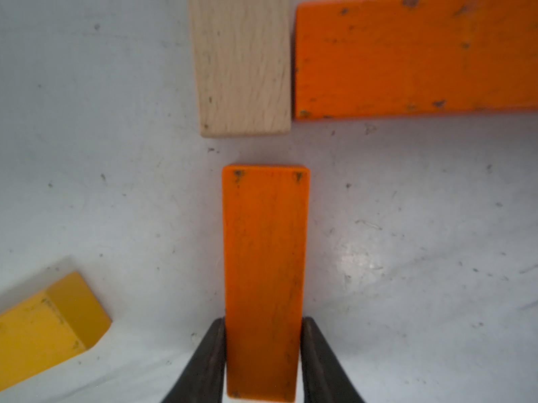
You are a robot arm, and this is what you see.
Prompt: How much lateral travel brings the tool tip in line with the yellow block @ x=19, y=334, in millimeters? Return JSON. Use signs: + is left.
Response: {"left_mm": 98}

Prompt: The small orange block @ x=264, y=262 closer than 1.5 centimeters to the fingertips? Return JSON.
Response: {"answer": false}

